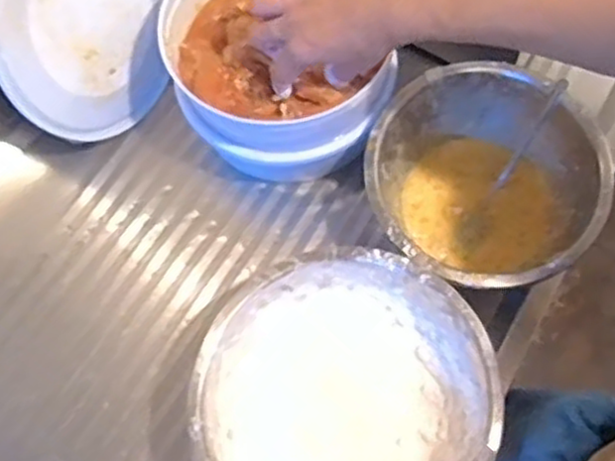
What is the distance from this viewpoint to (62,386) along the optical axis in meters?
0.690

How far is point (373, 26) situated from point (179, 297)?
13.33 inches

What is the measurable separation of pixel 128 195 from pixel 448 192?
32.0 cm

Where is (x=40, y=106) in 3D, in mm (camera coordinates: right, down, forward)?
(-233, -110, 670)

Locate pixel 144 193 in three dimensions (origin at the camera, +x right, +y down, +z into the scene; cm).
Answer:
(-16.1, -3.8, 75.3)

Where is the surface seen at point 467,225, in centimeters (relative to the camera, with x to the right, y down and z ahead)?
(15.6, -0.5, 69.2)

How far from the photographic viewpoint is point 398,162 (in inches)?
27.49

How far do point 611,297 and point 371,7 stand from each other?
1.056 m

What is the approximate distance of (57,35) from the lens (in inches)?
26.29

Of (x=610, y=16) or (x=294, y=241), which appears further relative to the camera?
(x=294, y=241)

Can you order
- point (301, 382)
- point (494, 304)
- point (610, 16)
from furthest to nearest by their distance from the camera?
1. point (301, 382)
2. point (494, 304)
3. point (610, 16)

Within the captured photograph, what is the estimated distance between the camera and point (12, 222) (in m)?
0.748

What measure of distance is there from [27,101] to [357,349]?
370 mm

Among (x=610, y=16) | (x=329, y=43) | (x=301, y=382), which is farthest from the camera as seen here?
(x=301, y=382)

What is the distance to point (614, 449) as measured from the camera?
449 millimetres

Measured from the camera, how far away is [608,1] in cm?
41.3

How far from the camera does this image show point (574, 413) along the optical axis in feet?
1.723

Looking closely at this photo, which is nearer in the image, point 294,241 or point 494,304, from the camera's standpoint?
point 494,304

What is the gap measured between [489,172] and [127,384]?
39.4cm

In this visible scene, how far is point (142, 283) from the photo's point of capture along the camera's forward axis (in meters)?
0.727

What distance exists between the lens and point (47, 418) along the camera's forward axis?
2.231ft

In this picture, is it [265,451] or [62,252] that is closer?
[265,451]

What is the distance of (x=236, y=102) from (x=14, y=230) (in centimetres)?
26.0
